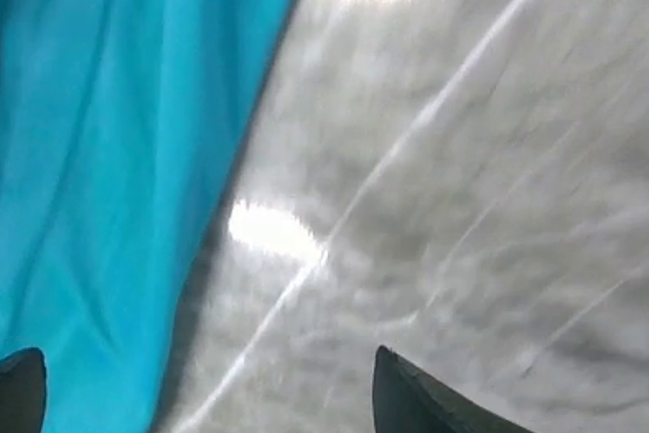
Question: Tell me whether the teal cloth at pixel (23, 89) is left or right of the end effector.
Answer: left

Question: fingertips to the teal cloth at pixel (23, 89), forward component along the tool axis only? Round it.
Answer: ~13 cm

